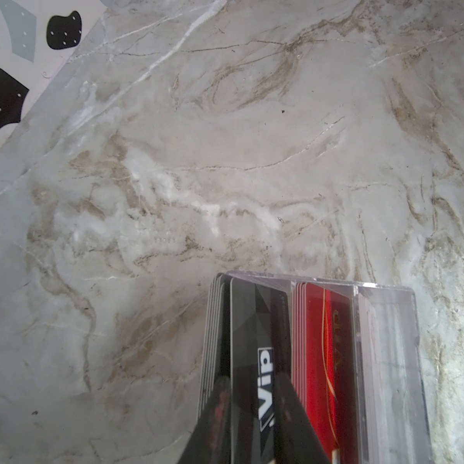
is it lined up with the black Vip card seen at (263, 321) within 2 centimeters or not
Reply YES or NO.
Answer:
YES.
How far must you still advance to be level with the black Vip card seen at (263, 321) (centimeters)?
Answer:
3.3 centimeters forward.
